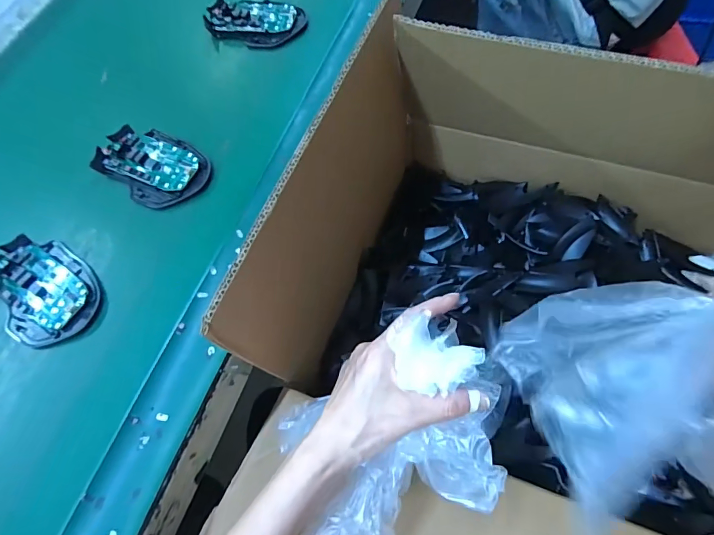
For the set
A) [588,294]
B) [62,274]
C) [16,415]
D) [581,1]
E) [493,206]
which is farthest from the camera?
[581,1]

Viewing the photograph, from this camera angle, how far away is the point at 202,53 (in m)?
0.799

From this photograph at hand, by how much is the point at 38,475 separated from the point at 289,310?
23.5cm

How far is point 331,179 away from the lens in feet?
1.533

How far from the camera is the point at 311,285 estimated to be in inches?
18.45

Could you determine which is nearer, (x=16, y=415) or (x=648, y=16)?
(x=16, y=415)

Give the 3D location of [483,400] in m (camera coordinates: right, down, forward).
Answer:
(0.087, 0.091, 0.281)

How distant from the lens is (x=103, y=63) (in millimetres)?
645

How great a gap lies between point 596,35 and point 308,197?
57.7cm

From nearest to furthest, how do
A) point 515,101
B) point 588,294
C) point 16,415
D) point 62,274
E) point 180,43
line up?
point 588,294, point 16,415, point 62,274, point 515,101, point 180,43

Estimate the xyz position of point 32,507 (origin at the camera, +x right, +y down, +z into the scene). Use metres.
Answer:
(-0.223, 0.165, 0.292)

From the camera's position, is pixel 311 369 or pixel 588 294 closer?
pixel 588 294

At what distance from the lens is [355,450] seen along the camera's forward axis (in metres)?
0.279

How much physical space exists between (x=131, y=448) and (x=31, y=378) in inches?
4.46

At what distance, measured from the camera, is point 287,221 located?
436 mm

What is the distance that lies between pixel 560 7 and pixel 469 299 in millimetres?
539

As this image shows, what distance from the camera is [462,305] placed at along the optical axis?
18.41 inches

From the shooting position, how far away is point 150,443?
300mm

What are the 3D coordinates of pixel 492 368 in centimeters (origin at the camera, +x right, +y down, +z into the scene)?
(10.5, 7.9, 31.8)

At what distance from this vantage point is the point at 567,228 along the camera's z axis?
1.652 ft

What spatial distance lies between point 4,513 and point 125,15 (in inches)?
26.96

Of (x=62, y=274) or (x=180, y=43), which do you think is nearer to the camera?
(x=62, y=274)

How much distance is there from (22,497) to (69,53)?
0.572 meters
